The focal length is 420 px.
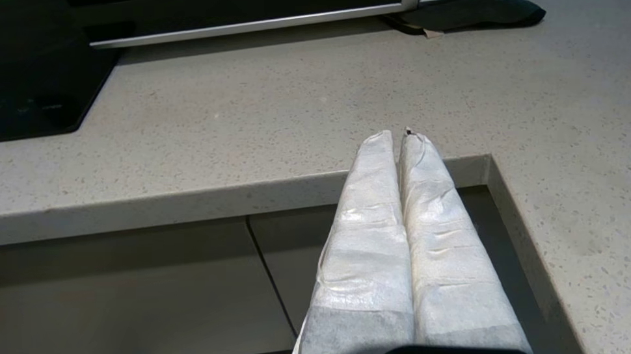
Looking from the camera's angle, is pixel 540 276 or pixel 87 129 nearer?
pixel 540 276

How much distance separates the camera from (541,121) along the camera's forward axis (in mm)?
352

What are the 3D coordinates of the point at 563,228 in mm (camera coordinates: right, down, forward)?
(173, 36, 280)

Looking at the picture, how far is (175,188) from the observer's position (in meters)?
0.360

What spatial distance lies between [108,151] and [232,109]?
0.394 feet

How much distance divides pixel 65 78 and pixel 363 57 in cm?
34.9

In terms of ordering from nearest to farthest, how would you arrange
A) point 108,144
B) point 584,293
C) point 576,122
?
point 584,293, point 576,122, point 108,144

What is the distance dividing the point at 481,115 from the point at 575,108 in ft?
0.279

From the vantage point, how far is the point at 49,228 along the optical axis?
1.241 feet

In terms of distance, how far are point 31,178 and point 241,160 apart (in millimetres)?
192

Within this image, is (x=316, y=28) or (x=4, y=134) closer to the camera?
(x=4, y=134)

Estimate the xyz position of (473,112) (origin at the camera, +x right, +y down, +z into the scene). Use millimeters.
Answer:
(144, -60, 372)

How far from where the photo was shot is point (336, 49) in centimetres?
48.4

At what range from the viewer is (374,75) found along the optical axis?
0.435m

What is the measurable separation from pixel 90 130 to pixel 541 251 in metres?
0.421

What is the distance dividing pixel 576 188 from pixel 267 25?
0.356 metres

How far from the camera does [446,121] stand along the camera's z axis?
369 millimetres

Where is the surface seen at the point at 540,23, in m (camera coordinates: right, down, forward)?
(0.261, -0.179, 0.462)

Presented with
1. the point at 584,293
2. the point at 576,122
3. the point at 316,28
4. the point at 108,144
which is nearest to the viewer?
the point at 584,293

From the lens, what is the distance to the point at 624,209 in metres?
0.282

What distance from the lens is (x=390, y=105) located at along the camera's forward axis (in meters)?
0.398

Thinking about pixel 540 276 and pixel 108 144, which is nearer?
pixel 540 276

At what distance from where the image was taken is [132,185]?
0.371m
